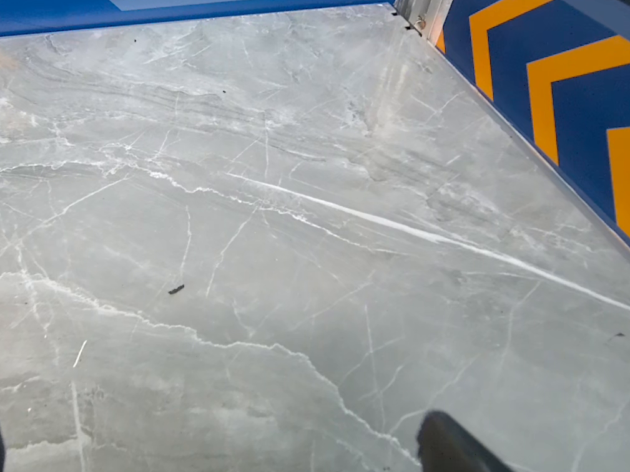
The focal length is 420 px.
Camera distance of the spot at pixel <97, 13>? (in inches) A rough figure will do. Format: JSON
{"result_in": 14}

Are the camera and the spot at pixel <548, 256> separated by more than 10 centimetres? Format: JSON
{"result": true}

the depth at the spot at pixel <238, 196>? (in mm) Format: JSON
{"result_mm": 245}

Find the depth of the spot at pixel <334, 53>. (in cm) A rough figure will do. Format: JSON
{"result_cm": 35}

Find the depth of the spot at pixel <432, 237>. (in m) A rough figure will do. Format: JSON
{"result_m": 0.25}

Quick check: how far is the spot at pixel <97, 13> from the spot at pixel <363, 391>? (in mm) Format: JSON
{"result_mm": 396}

